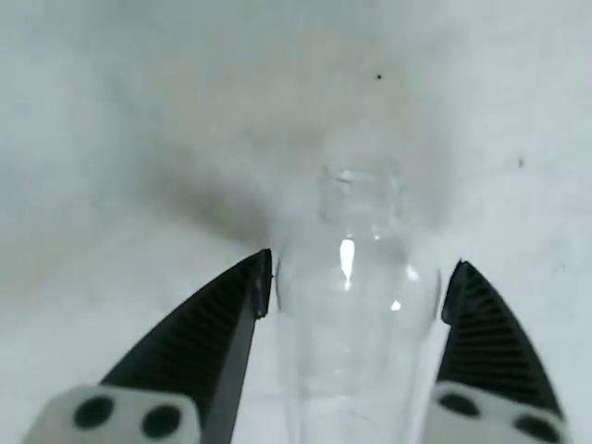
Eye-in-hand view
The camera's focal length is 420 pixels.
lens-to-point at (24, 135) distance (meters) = 0.12
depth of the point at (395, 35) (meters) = 0.11
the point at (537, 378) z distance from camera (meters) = 0.08
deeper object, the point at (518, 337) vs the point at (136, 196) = point at (136, 196)
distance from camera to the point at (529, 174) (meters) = 0.13
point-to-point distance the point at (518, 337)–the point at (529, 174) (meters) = 0.06
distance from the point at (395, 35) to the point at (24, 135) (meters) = 0.10
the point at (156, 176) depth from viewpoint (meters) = 0.12
